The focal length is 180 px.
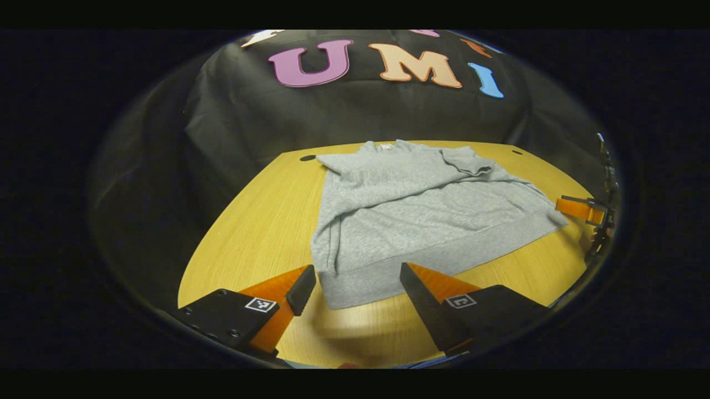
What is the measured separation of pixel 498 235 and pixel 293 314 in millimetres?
264

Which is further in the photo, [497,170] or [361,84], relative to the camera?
[361,84]

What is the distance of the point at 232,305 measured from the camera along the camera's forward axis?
6.2 cm

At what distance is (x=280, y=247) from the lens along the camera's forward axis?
22.8 centimetres

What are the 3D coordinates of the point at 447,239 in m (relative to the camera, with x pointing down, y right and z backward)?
(0.053, 0.118, -0.201)

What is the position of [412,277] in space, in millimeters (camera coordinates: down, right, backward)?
(66, 45, -122)

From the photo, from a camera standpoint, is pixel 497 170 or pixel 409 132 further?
pixel 409 132

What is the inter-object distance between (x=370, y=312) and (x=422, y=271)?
0.07m

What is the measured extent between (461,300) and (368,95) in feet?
2.34

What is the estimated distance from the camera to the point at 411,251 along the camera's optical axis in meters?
0.19

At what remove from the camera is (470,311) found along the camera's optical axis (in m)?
0.06

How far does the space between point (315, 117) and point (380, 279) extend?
65.1cm

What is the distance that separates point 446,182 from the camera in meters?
0.30

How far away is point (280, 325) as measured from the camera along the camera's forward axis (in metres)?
0.07

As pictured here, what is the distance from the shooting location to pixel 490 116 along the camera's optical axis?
532 millimetres

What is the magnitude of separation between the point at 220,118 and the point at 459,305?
856 millimetres

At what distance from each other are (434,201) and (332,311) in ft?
0.76

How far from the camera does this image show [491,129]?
573 millimetres

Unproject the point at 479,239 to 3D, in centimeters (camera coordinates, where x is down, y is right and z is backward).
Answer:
(5.5, 16.6, -18.9)

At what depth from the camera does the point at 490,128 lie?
1.869 ft

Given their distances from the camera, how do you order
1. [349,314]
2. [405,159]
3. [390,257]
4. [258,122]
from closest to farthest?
[349,314] < [390,257] < [405,159] < [258,122]

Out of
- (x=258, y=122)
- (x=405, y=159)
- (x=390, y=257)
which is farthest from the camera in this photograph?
(x=258, y=122)
